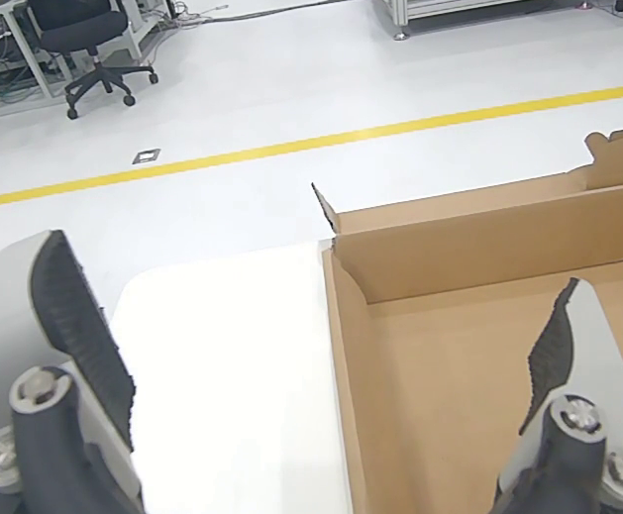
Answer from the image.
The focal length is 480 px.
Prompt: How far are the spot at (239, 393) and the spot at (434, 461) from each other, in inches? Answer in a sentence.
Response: Going straight from the spot at (239, 393) to the spot at (434, 461) covers 6.2 in.

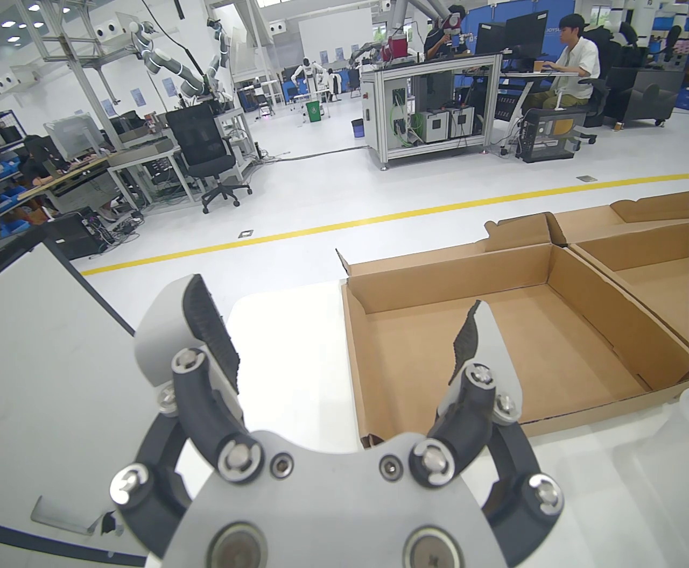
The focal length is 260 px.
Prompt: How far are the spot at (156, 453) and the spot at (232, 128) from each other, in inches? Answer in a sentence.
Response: Going straight from the spot at (156, 453) to the spot at (232, 128) covers 164.2 in.

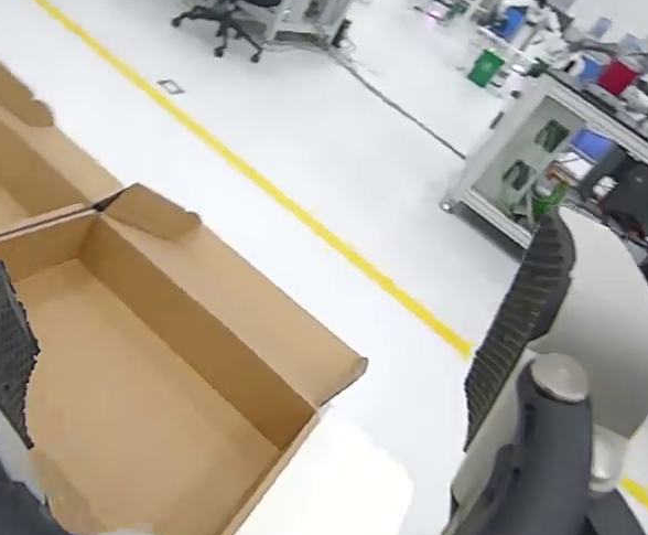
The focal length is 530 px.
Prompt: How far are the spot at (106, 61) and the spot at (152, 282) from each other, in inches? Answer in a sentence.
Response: Going straight from the spot at (106, 61) to the spot at (152, 282) covers 93.8 in.

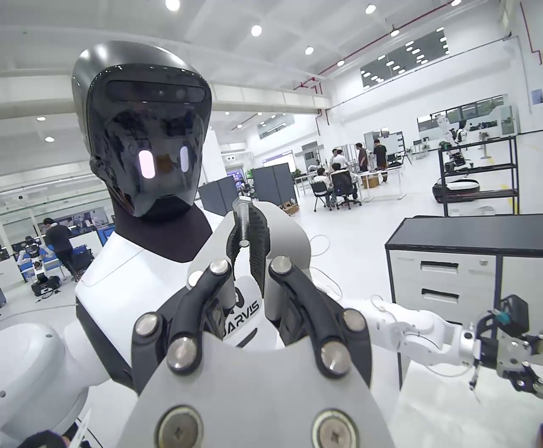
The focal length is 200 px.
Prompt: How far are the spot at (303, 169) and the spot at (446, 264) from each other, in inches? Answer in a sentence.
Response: Going straight from the spot at (303, 169) to the spot at (446, 264) covers 242.2 in.

